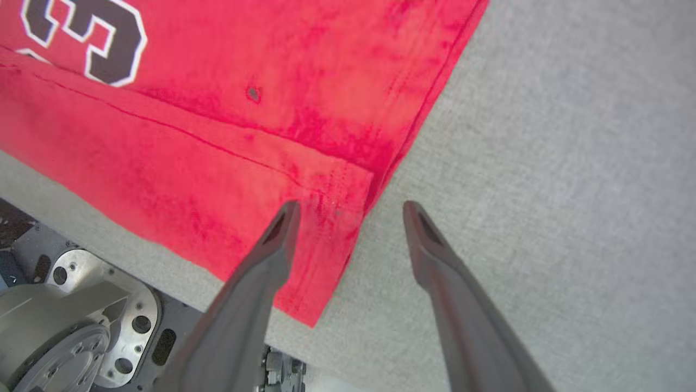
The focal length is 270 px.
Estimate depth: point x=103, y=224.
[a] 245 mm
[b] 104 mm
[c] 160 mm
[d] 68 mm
c
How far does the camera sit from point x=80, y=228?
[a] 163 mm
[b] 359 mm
a
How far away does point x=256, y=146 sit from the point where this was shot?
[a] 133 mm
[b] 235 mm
a
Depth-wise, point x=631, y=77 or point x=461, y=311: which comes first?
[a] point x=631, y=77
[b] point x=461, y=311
b
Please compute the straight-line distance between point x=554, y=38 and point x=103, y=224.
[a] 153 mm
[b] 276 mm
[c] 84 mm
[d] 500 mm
b
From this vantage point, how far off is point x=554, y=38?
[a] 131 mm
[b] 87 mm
a
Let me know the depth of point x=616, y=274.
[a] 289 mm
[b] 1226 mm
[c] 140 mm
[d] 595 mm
c
